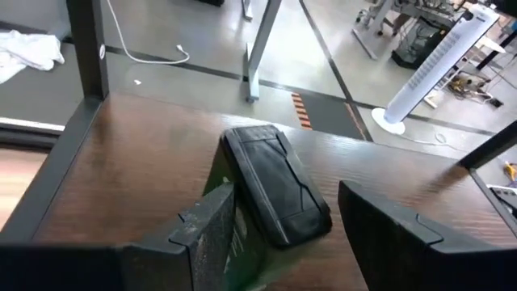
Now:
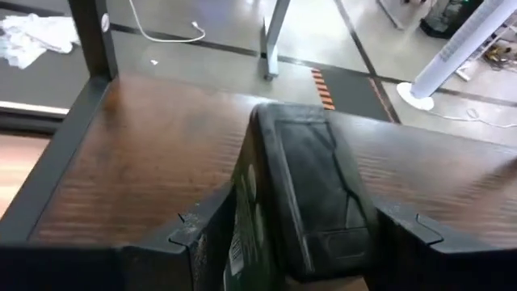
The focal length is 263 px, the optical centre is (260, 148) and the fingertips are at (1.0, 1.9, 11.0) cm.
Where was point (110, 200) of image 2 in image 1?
[106, 201]
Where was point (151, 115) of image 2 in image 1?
[138, 129]
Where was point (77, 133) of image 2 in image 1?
[74, 146]
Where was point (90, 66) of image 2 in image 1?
[84, 88]
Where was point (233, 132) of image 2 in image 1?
[212, 145]
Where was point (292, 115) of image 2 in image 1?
[251, 136]
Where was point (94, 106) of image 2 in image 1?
[88, 122]
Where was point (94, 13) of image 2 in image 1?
[94, 43]
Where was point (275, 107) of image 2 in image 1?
[238, 132]
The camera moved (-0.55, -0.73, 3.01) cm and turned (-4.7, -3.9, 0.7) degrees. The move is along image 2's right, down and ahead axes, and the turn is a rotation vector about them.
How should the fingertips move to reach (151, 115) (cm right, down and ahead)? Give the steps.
Match in image 1: (138, 129)
Lens distortion: small
Corrected for the turn = (138, 129) rotated by (4.7, 3.9, -0.7) degrees = (158, 109)
Shift in x = 158 - 151 = 7 px, too small to triangulate
Depth ≈ 17.5 cm
Right of the camera = (x - centre x) * depth / focal length = (151 - 260) * 17.5 / 263 = -7.3 cm
Down from the camera = (y - centre y) * depth / focal length = (115 - 148) * 17.5 / 263 = -2.2 cm
Offset = (right, down, depth) - fingertips = (-7.3, -2.2, 17.5) - (1.0, 1.9, 11.0) = (-8.3, -4.1, 6.5) cm
Between the fingers? no
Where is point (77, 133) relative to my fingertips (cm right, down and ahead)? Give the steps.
Match in image 1: (74, 146)
Lens distortion: small
Corrected for the turn = (74, 146) rotated by (4.7, 3.9, -0.7) degrees = (99, 127)
Shift in x = 99 - 77 = 22 px
Pixels from centre = 99 - 260 = -161 px
Depth = (focal length * move right - pixels from centre * move ahead) / shift = (263 * (-0.55) - (-161) * 3.01) / 22 = (-144.65 - (-484.61)) / 22 = 339.96 / 22 = 15.5 cm
Right of the camera = (x - centre x) * depth / focal length = (77 - 260) * 15.5 / 263 = -10.8 cm
Down from the camera = (y - centre y) * depth / focal length = (133 - 148) * 15.5 / 263 = -0.9 cm
Offset = (right, down, depth) - fingertips = (-10.8, -0.9, 15.5) - (1.0, 1.9, 11.0) = (-11.8, -2.8, 4.5) cm
Between the fingers? no
